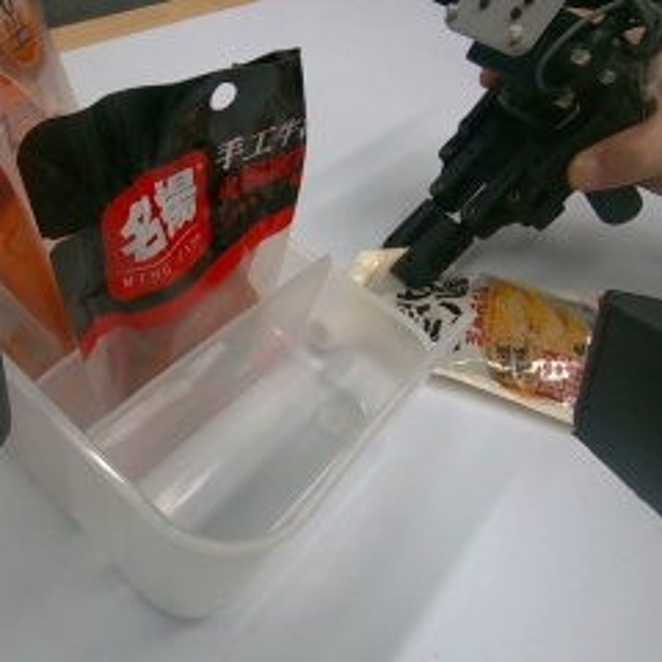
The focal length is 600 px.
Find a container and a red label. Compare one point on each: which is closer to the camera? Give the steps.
Container: pixel (191, 475), depth ~ 24.0 cm
Red label: pixel (155, 224), depth ~ 16.0 cm
Comparison: 16.0 < 24.0
Answer: red label
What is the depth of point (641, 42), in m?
0.246
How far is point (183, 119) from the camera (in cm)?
15.3
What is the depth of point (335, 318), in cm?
26.4
